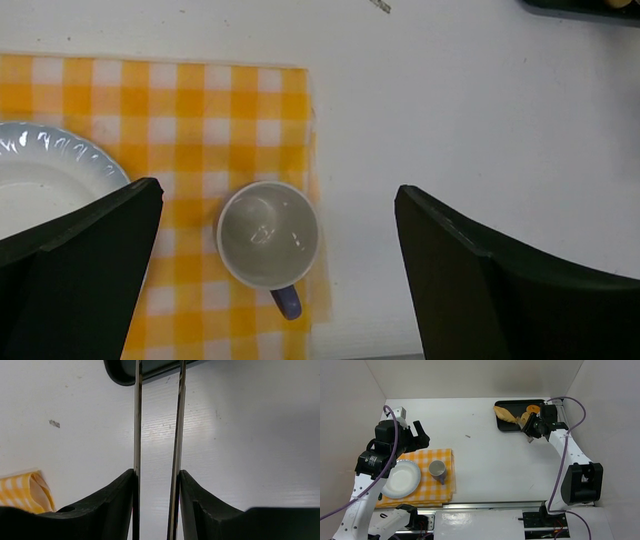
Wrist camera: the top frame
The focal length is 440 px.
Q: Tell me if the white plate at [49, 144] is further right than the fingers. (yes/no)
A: no
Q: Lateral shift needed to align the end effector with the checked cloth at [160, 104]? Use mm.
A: left: 117 mm
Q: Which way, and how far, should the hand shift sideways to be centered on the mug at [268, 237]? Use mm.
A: left: 17 mm
